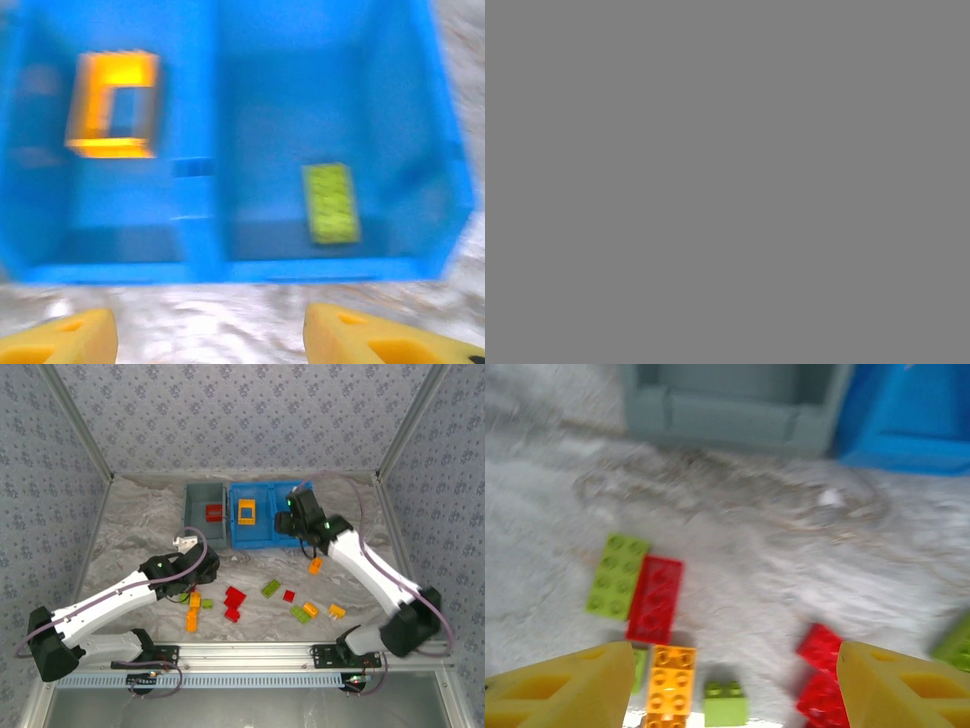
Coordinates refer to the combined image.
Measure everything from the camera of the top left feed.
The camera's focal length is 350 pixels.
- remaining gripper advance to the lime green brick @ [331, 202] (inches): 7.0
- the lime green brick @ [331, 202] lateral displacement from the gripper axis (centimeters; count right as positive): 10.0
